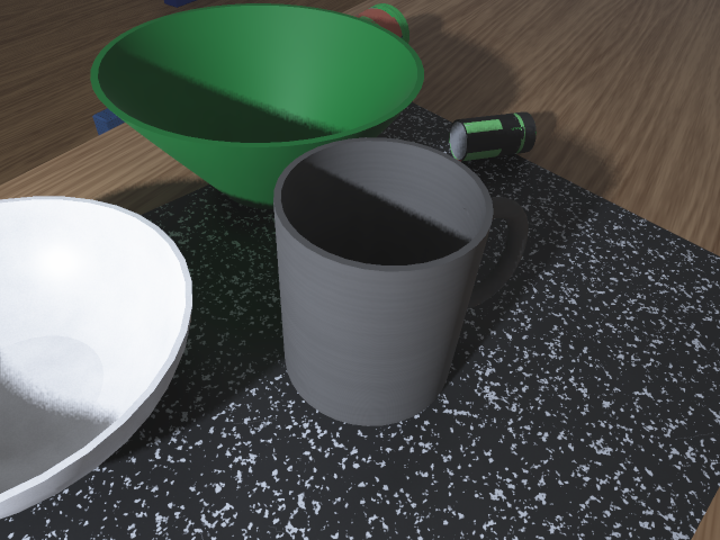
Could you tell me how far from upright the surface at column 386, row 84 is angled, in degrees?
35
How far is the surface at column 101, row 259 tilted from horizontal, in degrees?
55
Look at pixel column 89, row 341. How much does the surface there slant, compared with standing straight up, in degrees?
81
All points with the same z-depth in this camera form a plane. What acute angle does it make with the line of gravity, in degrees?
44
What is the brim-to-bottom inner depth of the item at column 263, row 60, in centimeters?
8.4
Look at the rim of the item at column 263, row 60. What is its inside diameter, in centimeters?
19.9
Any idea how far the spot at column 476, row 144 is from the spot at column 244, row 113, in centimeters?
18.3
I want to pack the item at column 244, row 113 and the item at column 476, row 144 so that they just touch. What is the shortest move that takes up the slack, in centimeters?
7.0
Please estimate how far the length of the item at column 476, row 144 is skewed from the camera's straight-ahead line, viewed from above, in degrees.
70
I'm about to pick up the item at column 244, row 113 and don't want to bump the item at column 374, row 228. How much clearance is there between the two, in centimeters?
2.8
